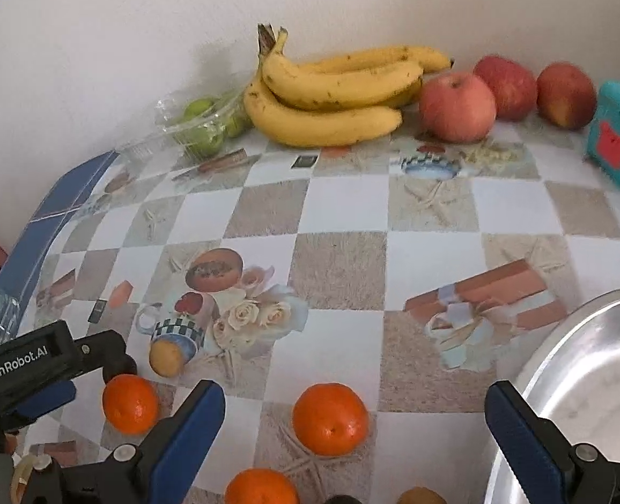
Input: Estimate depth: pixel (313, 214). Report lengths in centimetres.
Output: It's 25.5 centimetres away.
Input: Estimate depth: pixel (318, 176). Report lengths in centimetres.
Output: It's 28.3 centimetres away.
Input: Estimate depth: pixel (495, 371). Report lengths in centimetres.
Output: It's 14.9 centimetres away.
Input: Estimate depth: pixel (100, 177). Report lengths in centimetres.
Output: It's 46.3 centimetres away.
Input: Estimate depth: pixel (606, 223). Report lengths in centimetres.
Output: It's 18.1 centimetres away.
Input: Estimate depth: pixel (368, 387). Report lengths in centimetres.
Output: It's 16.5 centimetres away.
